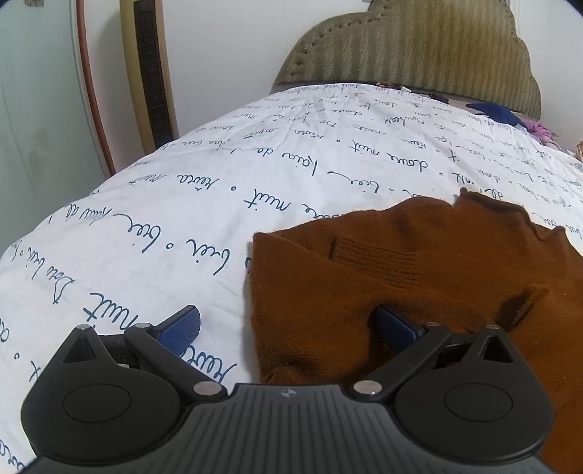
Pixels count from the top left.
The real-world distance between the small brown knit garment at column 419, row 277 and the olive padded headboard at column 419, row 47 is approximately 50.2 inches.
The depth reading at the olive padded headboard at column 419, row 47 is 35.4 inches.
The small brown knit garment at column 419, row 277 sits 6.2 inches from the camera.
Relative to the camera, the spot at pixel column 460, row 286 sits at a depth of 6.0 inches.
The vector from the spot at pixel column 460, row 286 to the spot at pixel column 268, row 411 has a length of 6.1 inches.
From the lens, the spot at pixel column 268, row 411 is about 2.1 inches away.
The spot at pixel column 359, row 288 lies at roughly 5.6 inches from the camera.
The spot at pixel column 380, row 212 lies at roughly 8.1 inches from the camera.
